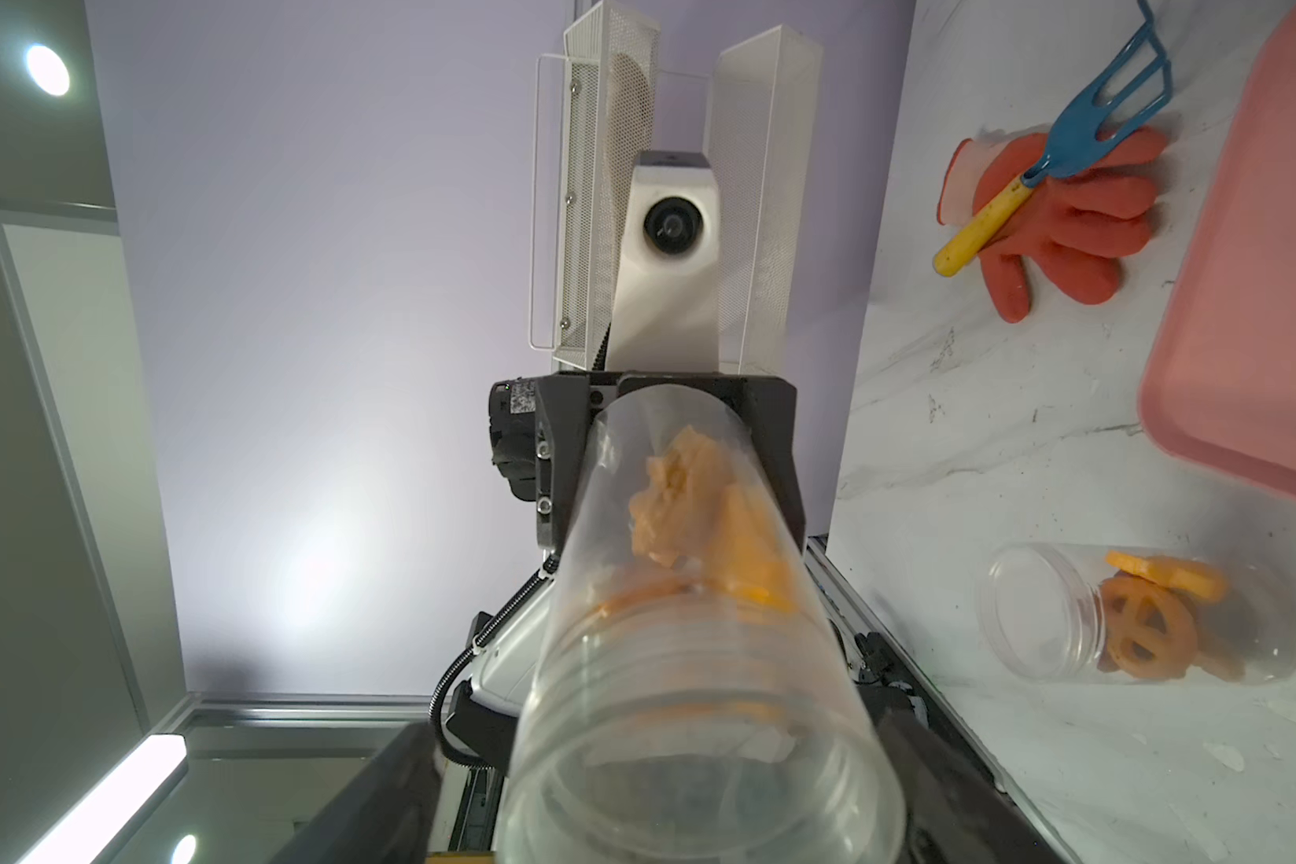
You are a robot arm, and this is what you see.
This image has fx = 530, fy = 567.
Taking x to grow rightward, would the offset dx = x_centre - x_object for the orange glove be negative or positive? negative
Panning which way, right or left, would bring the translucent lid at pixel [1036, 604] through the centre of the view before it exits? right
